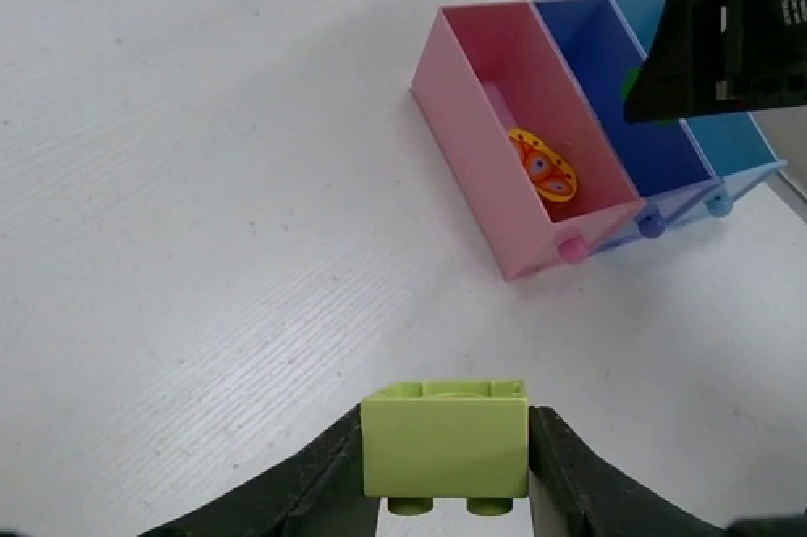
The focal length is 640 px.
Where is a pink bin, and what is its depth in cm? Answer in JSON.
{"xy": [492, 73], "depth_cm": 48.0}
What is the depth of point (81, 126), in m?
0.360
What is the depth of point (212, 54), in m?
0.408
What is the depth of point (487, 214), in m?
0.425
